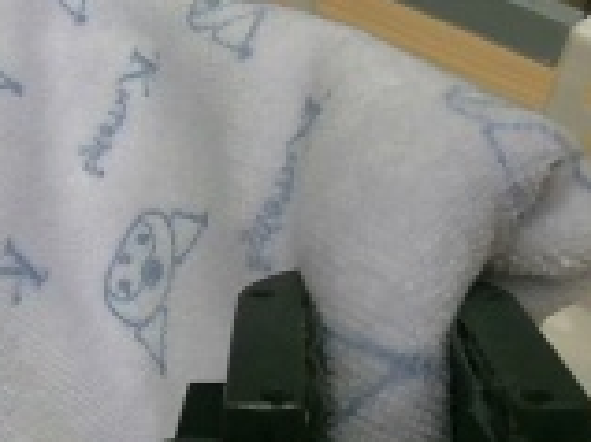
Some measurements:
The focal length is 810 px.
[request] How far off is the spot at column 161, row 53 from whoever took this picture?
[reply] 0.151 m
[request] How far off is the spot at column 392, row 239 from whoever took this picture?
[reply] 0.091 m
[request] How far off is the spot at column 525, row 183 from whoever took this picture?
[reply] 0.094 m
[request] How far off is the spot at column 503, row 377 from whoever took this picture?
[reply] 0.076 m
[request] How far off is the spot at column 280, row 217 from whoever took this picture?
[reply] 0.115 m
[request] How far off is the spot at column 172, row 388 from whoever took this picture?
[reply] 0.117 m
